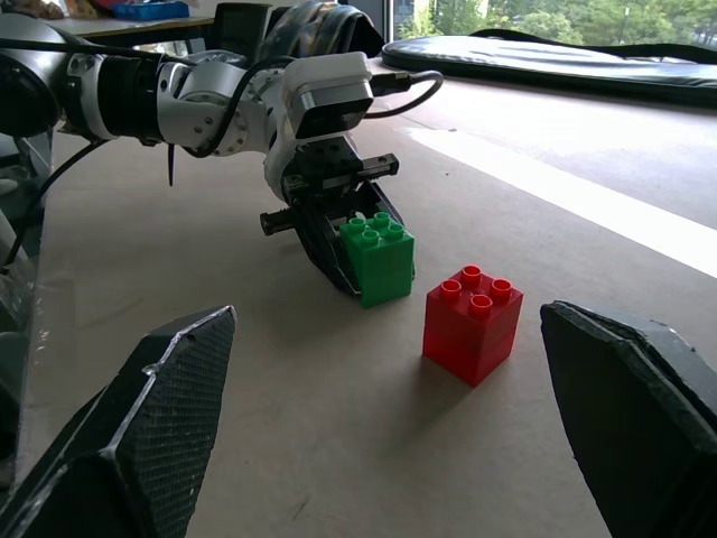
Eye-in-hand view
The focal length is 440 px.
Could you tell me the width of the green cube at column 379, row 246?
A. 3 centimetres
B. 7 centimetres
=> A
Which is at less depth: the red cube at column 474, row 308 or the green cube at column 379, row 246?
A. the red cube
B. the green cube
=> A
